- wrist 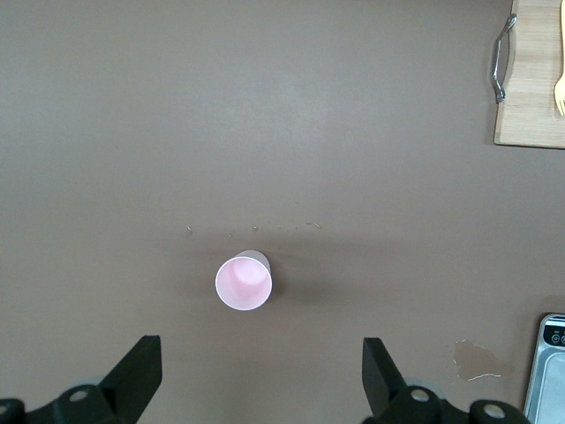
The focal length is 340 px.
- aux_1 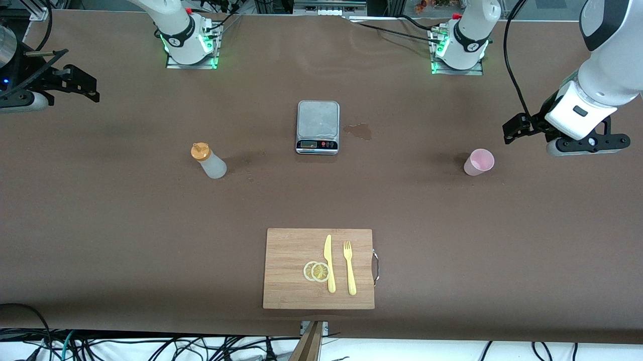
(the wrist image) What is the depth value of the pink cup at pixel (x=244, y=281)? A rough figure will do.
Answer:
54 cm
